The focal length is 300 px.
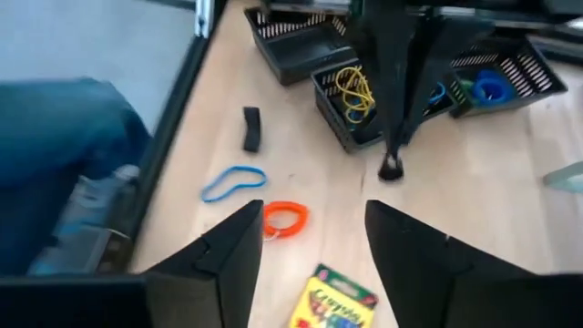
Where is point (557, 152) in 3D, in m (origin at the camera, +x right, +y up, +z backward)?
(0.384, 0.014, -0.421)

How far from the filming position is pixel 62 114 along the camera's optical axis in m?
0.611

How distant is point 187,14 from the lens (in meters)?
1.554

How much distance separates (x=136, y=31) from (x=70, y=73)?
0.366 m

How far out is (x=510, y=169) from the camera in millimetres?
399

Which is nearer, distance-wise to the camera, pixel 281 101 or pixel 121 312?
pixel 121 312

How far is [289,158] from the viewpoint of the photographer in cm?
36.6

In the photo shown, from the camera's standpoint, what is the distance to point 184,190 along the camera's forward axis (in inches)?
13.16

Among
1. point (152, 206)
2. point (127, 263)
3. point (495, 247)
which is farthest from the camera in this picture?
point (495, 247)

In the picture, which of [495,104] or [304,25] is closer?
[495,104]

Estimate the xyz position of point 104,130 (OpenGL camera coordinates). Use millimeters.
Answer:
(-421, 72, -667)

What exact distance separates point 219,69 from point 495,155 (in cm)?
40.0

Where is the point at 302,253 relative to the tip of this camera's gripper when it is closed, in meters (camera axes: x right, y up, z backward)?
(0.003, -0.080, -0.211)

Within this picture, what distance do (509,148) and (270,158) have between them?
13.33 inches

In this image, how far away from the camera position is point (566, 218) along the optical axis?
0.378m

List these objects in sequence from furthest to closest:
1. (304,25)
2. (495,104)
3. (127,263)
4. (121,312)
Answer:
(304,25), (495,104), (127,263), (121,312)

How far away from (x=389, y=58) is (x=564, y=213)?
388mm

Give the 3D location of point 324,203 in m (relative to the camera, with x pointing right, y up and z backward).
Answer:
(0.040, -0.048, -0.347)

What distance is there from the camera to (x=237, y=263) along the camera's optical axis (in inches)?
2.80

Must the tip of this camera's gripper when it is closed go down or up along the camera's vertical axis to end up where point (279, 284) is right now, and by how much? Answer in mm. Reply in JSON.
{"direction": "down", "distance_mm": 107}

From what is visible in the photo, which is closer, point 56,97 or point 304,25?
point 304,25

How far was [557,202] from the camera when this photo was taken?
38.6 cm

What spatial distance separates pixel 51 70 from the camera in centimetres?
131.5

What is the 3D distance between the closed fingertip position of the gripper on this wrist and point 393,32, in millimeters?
111

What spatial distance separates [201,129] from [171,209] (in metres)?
0.104

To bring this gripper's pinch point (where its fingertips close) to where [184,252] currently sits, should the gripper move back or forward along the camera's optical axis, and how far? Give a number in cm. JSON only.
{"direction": "back", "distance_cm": 4.3}

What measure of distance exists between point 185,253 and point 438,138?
16.29 inches
